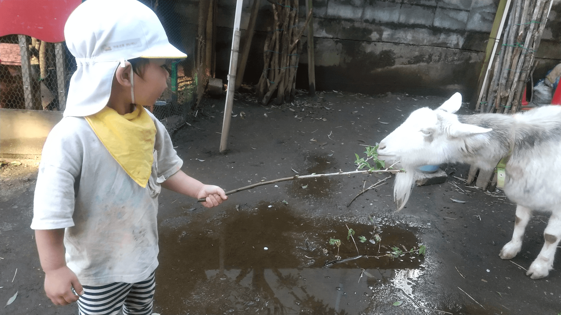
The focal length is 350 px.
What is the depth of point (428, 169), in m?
4.910
